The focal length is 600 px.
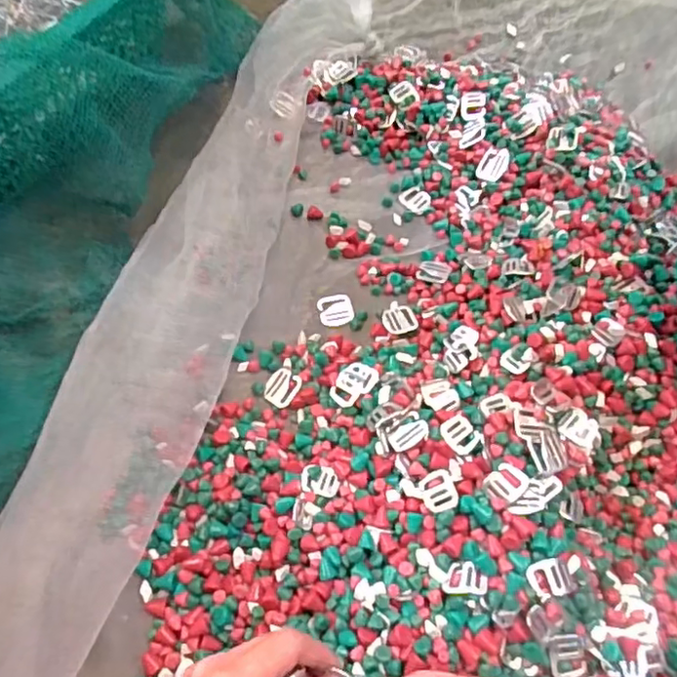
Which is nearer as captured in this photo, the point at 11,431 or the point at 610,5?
the point at 11,431

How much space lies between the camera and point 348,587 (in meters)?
0.47

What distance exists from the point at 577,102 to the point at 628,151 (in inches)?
3.42

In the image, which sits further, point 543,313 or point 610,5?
point 610,5

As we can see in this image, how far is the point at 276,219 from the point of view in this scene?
24.57 inches

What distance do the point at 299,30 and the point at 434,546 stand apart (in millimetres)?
592

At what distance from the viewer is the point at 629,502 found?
54.3cm

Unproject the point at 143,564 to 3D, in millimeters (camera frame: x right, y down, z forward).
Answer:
(-158, 184, 490)

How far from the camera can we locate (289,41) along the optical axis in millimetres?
710

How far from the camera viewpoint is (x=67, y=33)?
53.9cm

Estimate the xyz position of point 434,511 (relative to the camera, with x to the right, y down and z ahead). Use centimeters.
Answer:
(7.6, 13.6, 47.4)

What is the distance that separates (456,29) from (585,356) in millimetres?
508

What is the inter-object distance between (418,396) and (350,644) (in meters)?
0.21

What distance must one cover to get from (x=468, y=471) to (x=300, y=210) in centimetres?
33.5

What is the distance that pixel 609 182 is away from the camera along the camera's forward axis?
639 mm

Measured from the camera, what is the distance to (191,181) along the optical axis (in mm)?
609

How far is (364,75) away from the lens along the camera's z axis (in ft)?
2.37

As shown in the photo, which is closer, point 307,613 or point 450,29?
point 307,613

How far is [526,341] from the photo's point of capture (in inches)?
22.22

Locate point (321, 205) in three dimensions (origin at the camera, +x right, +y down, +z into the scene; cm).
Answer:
(-1.9, -14.9, 67.4)

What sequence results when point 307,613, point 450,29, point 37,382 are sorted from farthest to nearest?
point 450,29, point 37,382, point 307,613

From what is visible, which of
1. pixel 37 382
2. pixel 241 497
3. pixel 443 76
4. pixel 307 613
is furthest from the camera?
pixel 443 76

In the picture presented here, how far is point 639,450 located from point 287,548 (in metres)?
0.33
